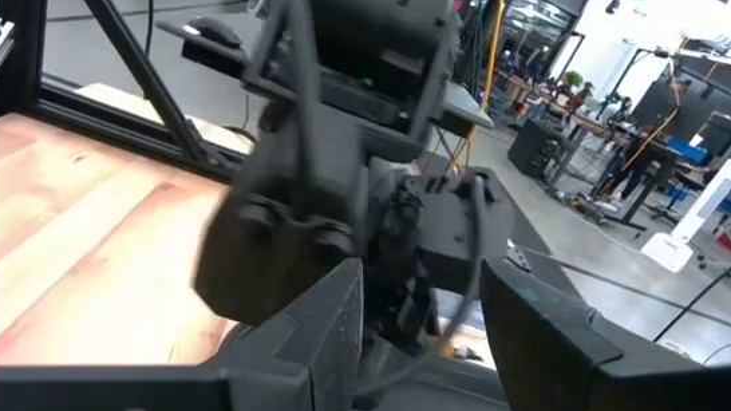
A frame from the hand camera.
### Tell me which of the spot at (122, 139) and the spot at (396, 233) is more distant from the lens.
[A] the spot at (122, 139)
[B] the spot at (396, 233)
[A]

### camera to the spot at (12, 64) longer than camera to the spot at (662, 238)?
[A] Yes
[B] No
[B]

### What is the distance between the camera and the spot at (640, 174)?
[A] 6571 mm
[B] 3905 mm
[B]

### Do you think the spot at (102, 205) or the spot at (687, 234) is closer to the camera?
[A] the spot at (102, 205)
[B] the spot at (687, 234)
[A]

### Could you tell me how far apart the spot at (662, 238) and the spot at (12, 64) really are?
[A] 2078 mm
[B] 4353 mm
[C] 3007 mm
[B]

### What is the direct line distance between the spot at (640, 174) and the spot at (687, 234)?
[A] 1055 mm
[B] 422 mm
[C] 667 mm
[C]

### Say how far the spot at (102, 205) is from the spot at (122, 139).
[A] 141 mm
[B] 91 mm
[A]

